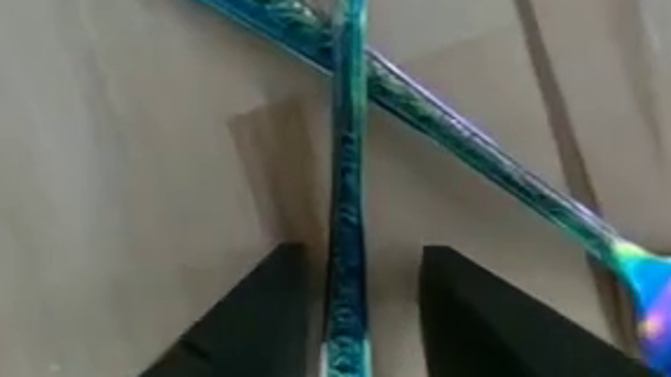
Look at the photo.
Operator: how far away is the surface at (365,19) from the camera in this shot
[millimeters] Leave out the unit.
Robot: 100
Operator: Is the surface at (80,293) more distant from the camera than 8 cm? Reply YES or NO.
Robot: YES
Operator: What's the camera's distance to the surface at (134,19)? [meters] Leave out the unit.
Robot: 0.099
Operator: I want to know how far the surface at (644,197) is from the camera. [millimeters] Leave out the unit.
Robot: 110
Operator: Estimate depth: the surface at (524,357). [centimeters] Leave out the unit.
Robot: 7.4
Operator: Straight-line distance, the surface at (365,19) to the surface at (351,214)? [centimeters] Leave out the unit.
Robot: 2.5
